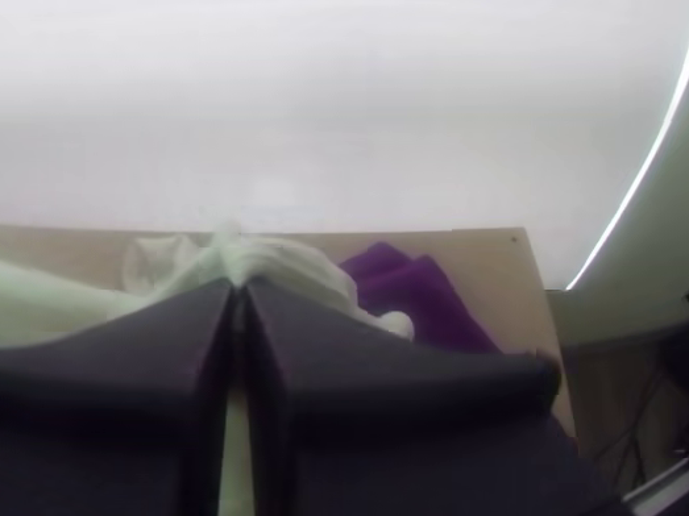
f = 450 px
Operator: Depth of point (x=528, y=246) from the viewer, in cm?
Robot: about 53cm
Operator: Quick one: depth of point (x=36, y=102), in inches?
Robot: about 19in
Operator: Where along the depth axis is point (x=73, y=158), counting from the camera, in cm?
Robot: about 56cm
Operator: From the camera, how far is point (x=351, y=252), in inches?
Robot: about 20in
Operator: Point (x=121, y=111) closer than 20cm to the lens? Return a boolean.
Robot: false
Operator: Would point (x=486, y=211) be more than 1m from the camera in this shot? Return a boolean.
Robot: false
